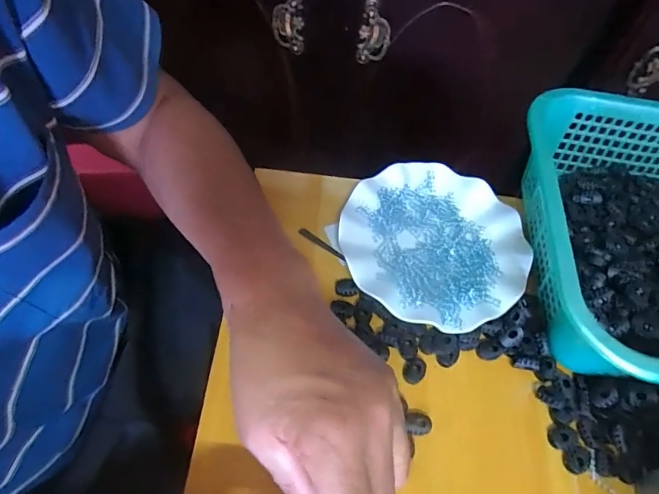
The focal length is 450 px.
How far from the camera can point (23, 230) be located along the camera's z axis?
26.0 cm

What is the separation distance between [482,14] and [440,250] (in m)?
0.317

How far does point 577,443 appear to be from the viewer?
0.364 meters

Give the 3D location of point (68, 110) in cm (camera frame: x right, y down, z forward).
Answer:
(-16.2, -8.5, 28.3)

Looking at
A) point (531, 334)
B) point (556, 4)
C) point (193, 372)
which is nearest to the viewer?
point (531, 334)

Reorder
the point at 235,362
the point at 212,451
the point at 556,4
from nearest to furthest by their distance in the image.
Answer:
the point at 235,362 < the point at 212,451 < the point at 556,4

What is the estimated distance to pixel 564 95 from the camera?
457 mm

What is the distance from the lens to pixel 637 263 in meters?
0.408

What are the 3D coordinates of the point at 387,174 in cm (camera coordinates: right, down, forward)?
(6.2, -7.7, 48.3)

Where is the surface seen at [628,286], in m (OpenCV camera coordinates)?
(0.253, 0.034, 0.383)

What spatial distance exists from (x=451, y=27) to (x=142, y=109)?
423 mm

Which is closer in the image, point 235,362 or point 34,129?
point 235,362

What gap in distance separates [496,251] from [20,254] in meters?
0.393

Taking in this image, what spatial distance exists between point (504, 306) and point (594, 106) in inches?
9.22

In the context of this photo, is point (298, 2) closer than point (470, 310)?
No

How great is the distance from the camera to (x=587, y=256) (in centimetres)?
42.1

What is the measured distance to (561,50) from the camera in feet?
1.899

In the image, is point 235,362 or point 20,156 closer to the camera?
point 235,362

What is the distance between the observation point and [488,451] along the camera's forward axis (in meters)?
0.369

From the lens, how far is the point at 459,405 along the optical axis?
385mm

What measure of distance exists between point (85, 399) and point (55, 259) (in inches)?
5.47

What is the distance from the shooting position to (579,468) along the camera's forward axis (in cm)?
35.3

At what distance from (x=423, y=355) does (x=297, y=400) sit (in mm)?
219
